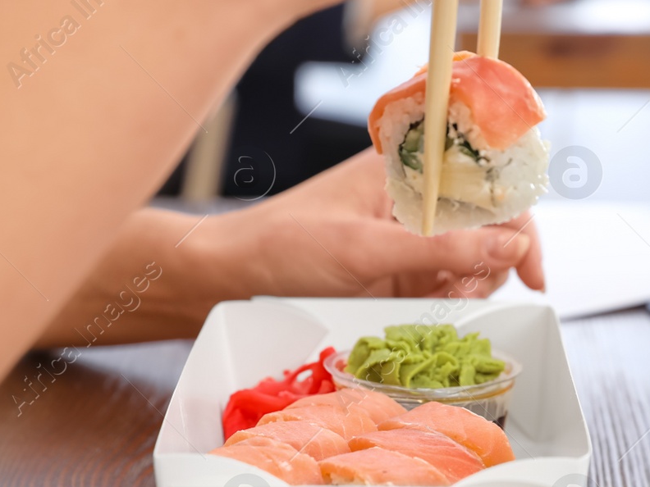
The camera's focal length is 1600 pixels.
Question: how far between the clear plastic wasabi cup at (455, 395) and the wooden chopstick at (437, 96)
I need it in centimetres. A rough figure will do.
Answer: 10

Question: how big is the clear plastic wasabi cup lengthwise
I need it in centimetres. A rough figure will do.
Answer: 6

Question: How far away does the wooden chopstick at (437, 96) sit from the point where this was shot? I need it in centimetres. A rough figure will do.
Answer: 46

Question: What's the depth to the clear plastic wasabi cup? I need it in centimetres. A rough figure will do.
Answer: 51

